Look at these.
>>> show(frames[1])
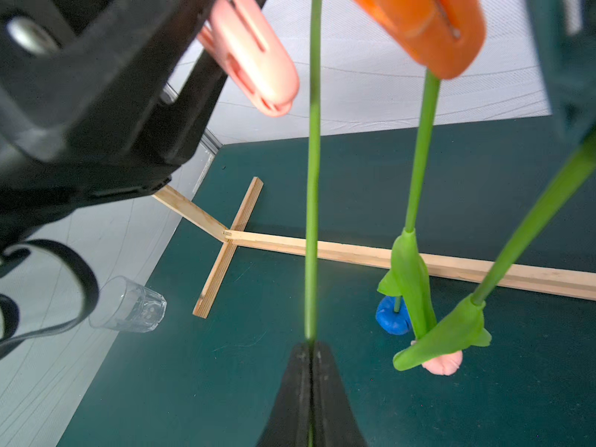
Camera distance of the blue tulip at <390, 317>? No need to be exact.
Roughly 30 cm
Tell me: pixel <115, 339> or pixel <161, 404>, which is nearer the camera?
Pixel <161, 404>
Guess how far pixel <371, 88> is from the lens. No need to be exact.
Roughly 44 cm
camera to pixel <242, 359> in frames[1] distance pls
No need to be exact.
Roughly 38 cm
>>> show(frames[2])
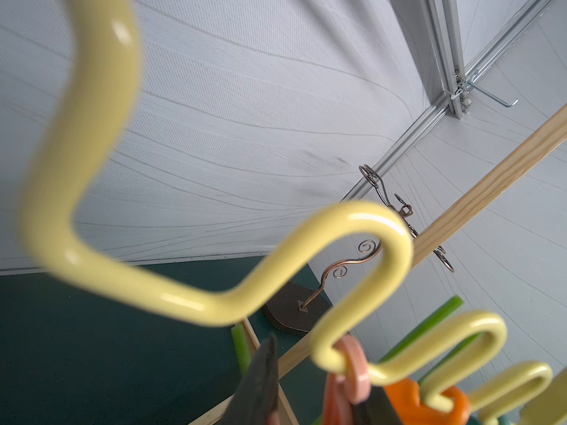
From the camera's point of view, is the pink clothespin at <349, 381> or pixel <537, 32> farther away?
Pixel <537, 32>
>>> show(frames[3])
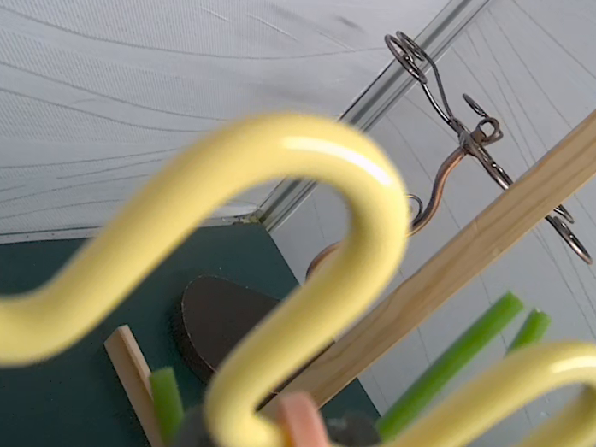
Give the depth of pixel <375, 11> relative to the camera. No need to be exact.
Roughly 59 cm
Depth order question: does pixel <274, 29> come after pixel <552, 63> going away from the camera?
No
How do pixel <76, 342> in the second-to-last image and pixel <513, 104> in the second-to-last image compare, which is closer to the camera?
Pixel <76, 342> in the second-to-last image
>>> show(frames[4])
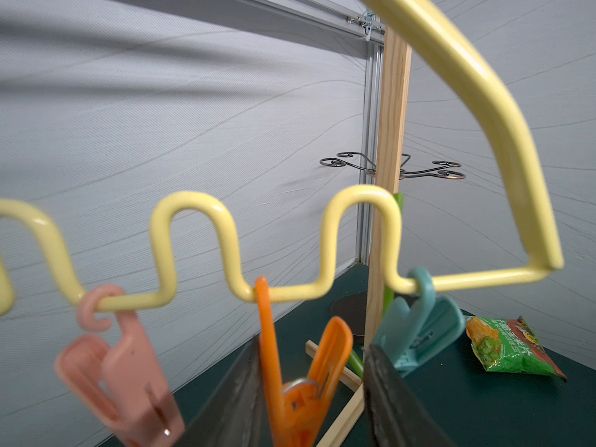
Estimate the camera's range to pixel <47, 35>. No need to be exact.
Roughly 26 cm
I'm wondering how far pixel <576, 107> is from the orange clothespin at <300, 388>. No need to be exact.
Roughly 60 cm
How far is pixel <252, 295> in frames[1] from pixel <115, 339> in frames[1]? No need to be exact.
Roughly 33 cm
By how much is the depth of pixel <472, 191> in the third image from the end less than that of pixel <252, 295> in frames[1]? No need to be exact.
16 cm
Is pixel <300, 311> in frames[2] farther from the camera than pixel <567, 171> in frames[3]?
Yes
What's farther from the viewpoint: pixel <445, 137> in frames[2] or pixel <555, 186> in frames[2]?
Pixel <445, 137> in frames[2]
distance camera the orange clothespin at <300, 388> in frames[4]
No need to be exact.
Roughly 10 cm
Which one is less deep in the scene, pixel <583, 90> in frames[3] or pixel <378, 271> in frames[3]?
Pixel <378, 271> in frames[3]
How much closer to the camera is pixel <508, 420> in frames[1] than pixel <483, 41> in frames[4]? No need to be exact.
22 cm
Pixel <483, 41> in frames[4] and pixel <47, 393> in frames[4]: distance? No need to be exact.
Roughly 86 cm
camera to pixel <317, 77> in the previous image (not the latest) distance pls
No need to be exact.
Roughly 64 cm
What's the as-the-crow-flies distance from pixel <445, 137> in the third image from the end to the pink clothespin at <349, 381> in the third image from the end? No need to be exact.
Roughly 72 cm
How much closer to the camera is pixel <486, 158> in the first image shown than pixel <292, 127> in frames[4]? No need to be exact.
13 cm
